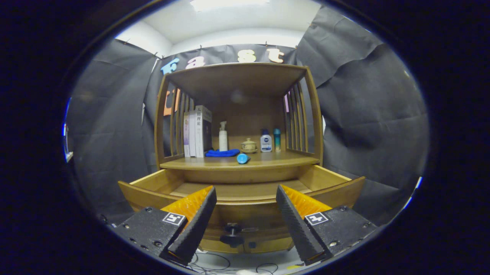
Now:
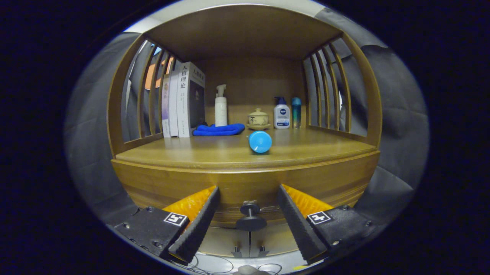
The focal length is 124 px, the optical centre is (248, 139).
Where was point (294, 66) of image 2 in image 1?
[276, 102]
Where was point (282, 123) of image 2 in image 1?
[266, 148]
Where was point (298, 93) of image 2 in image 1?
[278, 125]
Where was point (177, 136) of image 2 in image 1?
[195, 156]
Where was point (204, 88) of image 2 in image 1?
[211, 123]
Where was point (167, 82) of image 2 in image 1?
[187, 119]
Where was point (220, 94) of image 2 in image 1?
[222, 128]
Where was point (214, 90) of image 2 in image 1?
[218, 125]
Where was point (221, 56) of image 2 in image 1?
[222, 97]
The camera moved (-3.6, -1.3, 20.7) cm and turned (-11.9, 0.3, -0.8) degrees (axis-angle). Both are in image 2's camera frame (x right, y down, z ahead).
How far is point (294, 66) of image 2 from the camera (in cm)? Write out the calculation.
Match in image 1: (276, 102)
Lens distortion: too large to triangulate
Depth: about 43.7 cm
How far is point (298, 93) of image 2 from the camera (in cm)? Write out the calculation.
Match in image 1: (278, 125)
Lens distortion: too large to triangulate
Depth: about 46.5 cm
